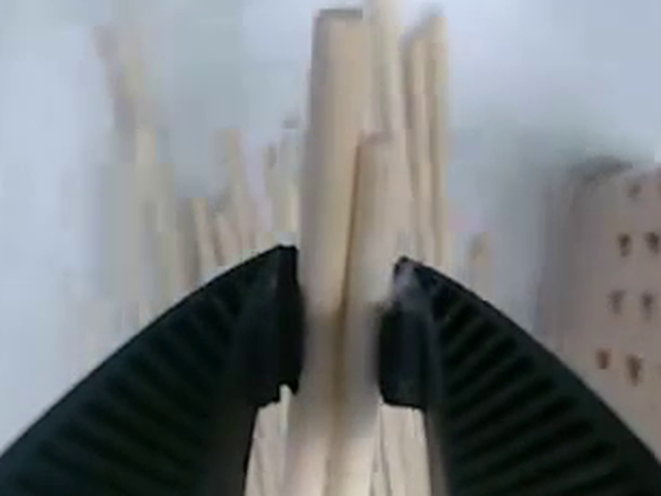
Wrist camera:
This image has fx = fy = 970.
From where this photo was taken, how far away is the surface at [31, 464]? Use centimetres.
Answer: 9.6
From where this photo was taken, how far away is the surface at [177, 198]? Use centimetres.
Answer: 26.7
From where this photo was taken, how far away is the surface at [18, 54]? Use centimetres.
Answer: 25.6
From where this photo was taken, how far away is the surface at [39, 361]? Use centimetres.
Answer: 25.9
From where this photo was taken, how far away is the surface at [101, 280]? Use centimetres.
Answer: 26.2
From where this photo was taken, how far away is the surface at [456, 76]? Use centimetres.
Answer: 28.8
